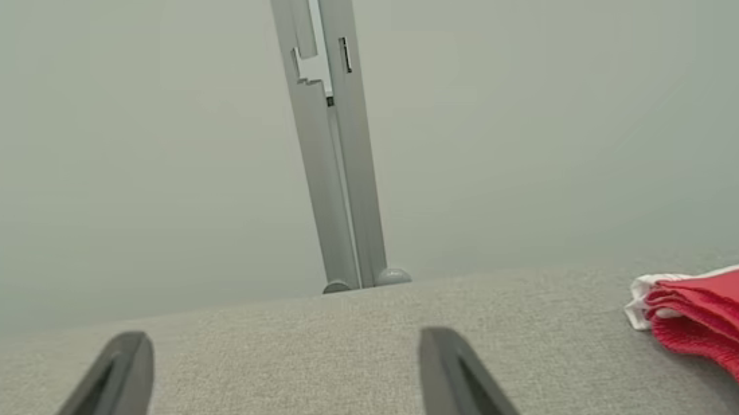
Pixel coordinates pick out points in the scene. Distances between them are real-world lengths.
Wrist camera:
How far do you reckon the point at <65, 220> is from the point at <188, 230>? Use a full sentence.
Between the point at <65, 220> and the point at <188, 230>, the distance is 15.3cm.
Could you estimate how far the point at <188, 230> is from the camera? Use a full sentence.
From where the picture was taken, the point at <188, 230> is about 76.0cm away.
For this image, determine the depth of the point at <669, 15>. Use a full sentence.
The point at <669, 15> appears at a camera distance of 69.3cm.
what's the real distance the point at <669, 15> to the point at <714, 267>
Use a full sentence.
The direct distance between the point at <669, 15> and the point at <714, 267> works out to 33.5cm.
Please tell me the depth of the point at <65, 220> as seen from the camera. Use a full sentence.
The z-distance from the camera to the point at <65, 220> is 75.5cm.
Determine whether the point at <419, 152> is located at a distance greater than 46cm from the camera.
yes
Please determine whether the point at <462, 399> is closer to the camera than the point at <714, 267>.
yes
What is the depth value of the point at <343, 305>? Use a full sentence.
The distance from the camera to the point at <343, 305> comes out to 45.5cm.
